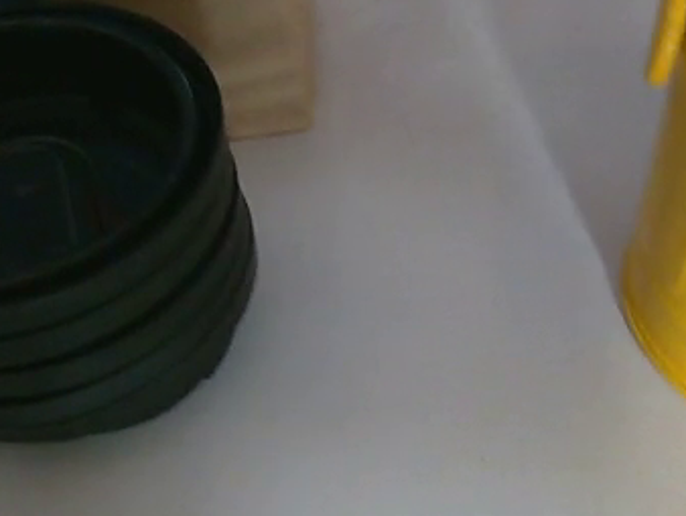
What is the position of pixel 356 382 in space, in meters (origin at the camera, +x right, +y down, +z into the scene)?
(0.003, 0.030, 0.187)

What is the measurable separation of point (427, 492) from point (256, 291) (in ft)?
0.24

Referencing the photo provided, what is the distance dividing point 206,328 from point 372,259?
2.35 inches

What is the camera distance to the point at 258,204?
0.772 feet

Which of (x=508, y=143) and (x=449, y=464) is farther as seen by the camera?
(x=508, y=143)

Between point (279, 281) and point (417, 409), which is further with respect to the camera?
point (279, 281)

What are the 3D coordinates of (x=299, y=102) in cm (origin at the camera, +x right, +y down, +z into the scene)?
(-1.3, -4.7, 25.1)

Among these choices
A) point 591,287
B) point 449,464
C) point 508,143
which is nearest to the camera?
point 449,464

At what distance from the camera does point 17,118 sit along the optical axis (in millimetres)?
186

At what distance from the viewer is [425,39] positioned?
0.29 meters

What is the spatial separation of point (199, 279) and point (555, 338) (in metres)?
0.09

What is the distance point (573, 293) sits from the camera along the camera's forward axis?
200 mm

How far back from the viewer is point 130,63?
0.18m

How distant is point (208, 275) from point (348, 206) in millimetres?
75

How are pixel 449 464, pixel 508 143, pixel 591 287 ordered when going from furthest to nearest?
1. pixel 508 143
2. pixel 591 287
3. pixel 449 464

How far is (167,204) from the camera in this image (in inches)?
5.94

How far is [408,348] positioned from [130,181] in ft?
0.25

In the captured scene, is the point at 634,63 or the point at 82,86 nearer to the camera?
the point at 82,86

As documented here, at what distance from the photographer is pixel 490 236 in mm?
216

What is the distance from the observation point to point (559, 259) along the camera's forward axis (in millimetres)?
209

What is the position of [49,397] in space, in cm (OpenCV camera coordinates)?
(-5.7, 2.7, 15.4)

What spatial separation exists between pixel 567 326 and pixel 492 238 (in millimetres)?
35

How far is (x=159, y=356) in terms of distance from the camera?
162mm
